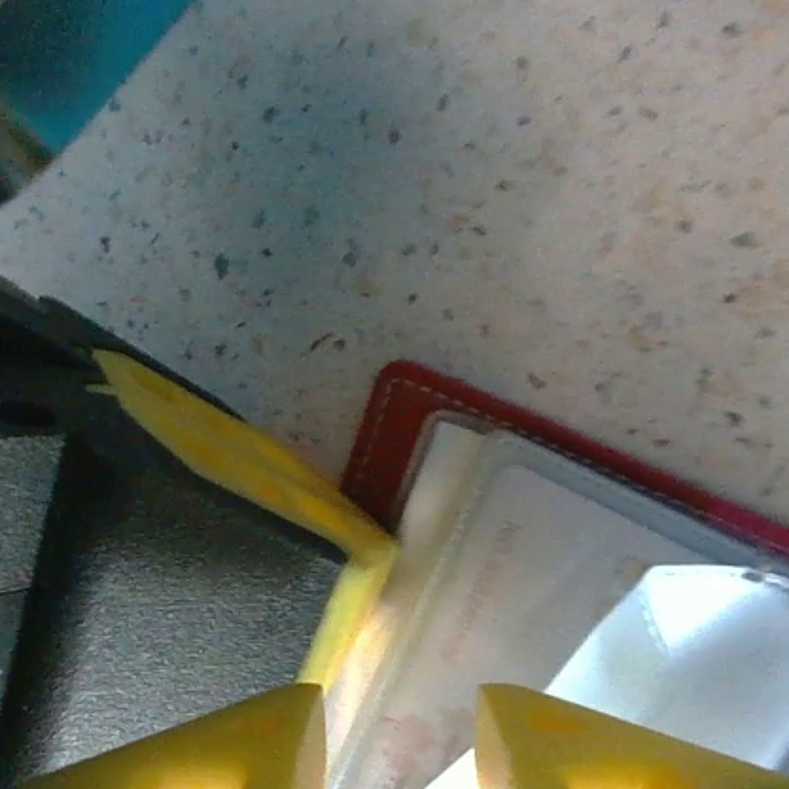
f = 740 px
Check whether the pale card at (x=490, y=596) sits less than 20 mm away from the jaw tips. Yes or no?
No
